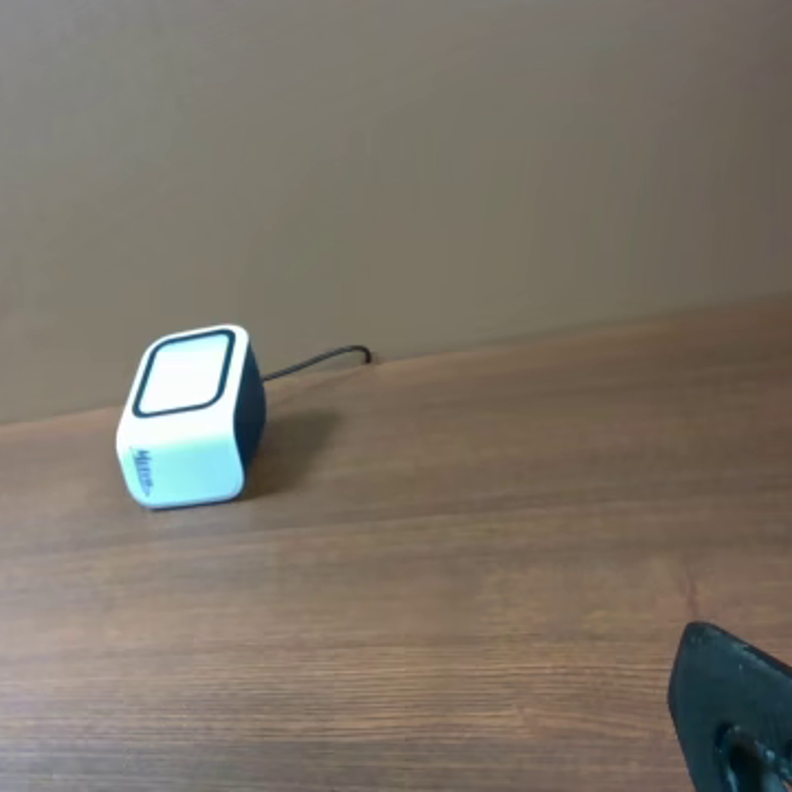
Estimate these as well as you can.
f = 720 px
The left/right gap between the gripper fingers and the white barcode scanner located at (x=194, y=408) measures 9.5cm left.
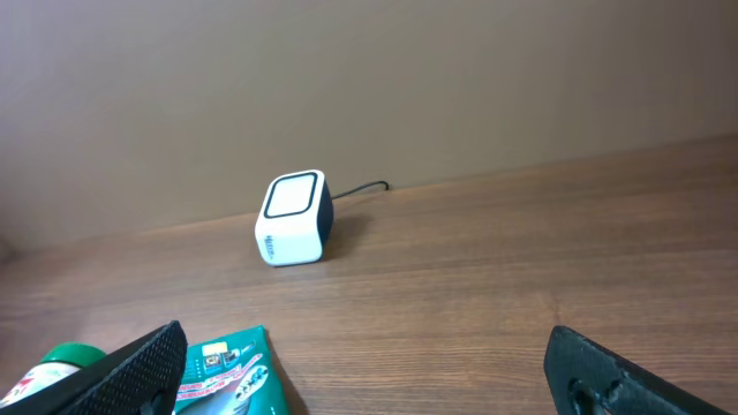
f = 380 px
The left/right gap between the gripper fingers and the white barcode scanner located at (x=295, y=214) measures 9.4cm left.
